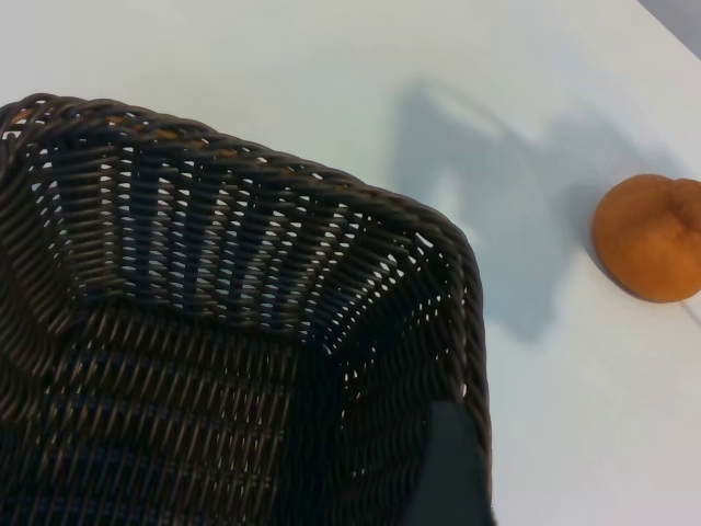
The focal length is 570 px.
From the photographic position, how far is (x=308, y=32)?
1.082 feet

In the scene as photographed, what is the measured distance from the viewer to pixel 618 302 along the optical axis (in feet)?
1.00

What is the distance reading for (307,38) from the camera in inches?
12.93

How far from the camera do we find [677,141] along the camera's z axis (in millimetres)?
383
